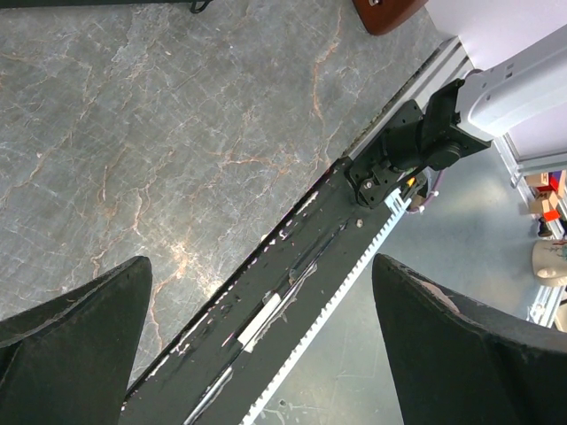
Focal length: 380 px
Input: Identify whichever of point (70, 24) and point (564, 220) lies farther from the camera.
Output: point (564, 220)
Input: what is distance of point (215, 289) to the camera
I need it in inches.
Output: 16.1
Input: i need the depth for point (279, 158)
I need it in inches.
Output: 18.6
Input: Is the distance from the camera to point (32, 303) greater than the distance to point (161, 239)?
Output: No.
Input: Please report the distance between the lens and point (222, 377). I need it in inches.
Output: 15.8
